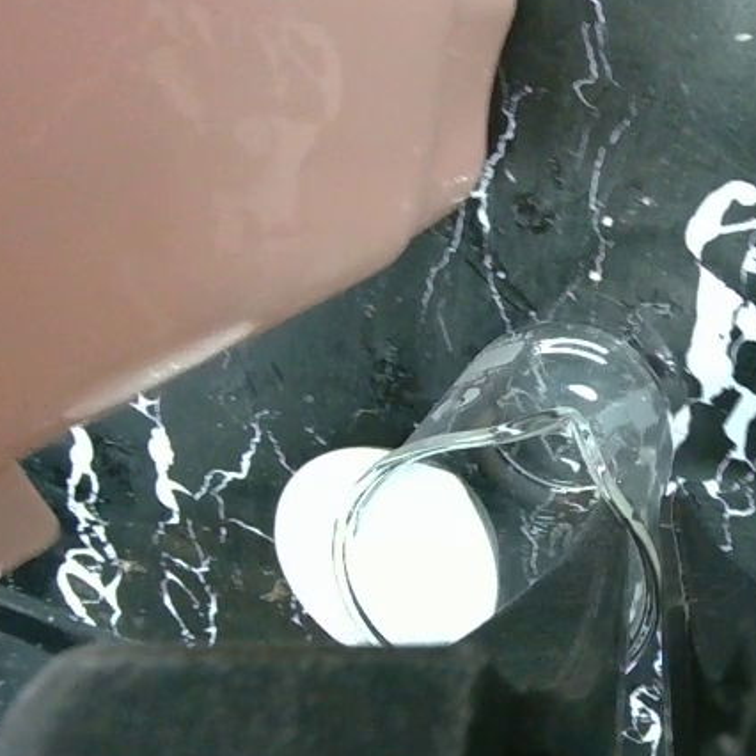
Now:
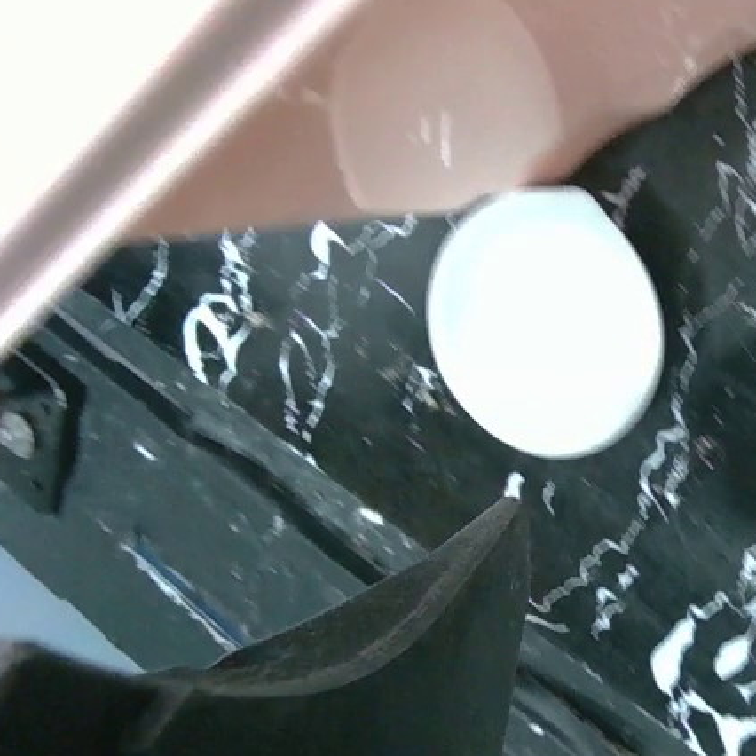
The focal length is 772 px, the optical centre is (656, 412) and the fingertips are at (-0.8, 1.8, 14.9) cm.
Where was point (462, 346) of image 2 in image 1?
[324, 562]
